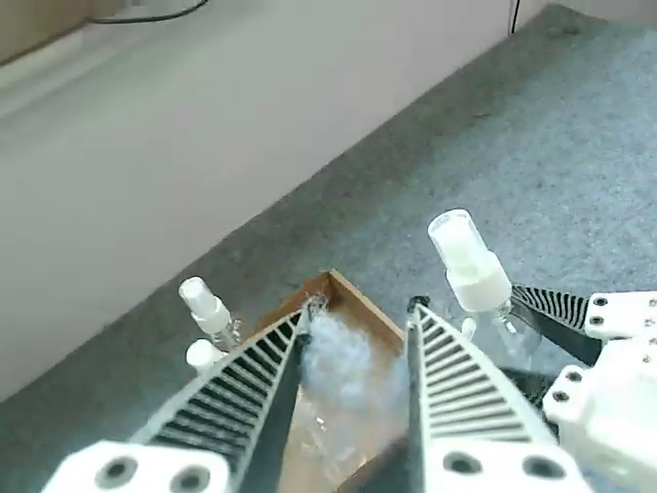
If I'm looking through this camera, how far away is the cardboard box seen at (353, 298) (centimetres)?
41.5 centimetres

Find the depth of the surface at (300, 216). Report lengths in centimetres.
53.8 centimetres

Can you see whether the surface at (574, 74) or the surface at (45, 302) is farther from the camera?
The surface at (574, 74)

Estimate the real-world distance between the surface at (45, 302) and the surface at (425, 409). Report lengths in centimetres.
47.5 centimetres

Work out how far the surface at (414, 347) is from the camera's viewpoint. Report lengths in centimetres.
11.4 centimetres

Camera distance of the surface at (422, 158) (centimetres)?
53.7 centimetres

